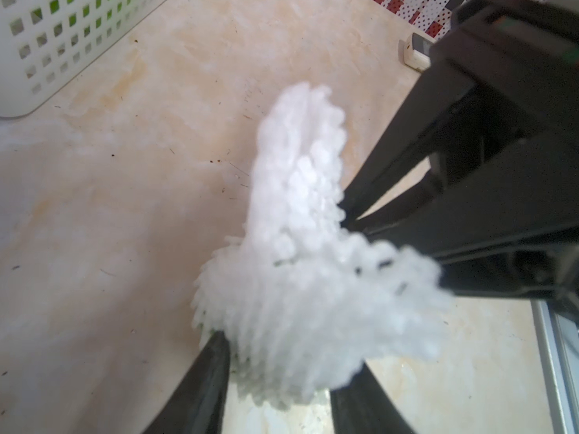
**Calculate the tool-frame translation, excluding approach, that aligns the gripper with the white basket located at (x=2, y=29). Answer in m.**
Left by 0.118 m / up by 0.096 m.

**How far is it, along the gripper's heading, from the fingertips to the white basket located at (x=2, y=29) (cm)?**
6.9 cm.

